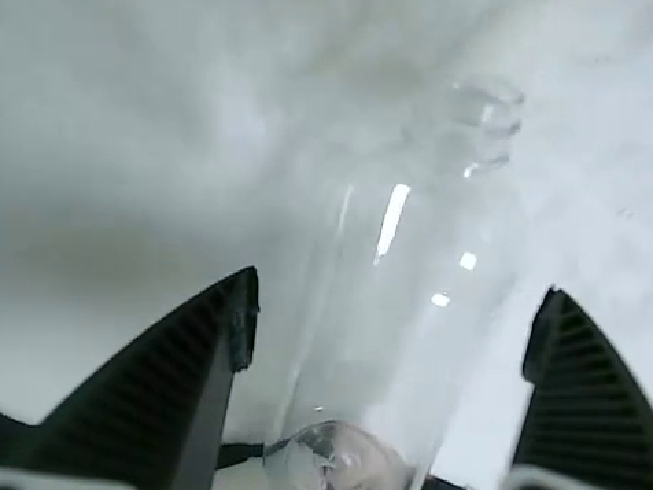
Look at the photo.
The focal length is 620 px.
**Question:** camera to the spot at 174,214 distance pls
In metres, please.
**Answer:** 0.157m

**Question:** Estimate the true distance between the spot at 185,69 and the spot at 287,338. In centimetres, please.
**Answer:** 8.0cm

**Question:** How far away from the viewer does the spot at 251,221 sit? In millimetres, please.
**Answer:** 158mm

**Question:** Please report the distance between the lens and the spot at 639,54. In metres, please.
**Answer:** 0.135m

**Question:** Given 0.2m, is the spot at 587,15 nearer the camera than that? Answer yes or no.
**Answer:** yes

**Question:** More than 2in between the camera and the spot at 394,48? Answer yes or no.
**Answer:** yes

